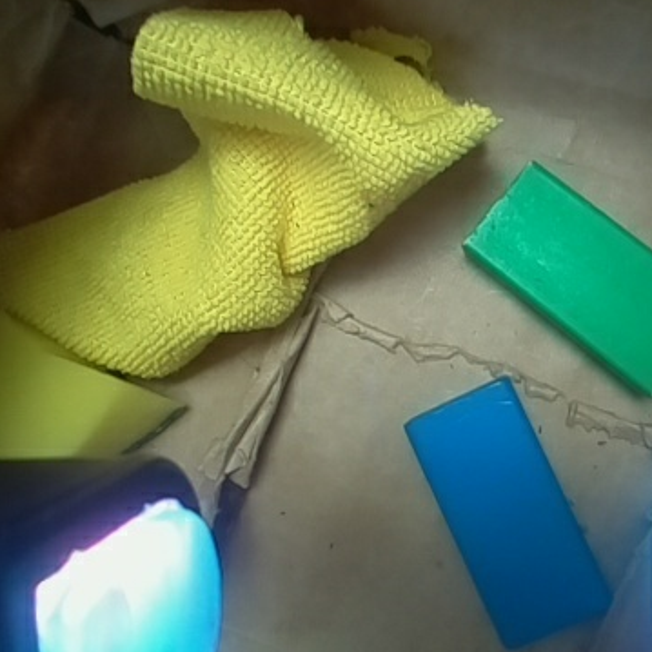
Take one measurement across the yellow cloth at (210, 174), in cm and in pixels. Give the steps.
Real size ≈ 11.1 cm
Edges: (41, 330), (354, 43)
Size in pixels = √((354 - 41)² + (330 - 43)²) = 425 px
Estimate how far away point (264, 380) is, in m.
0.163
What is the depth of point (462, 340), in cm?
16.5
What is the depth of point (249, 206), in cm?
13.7
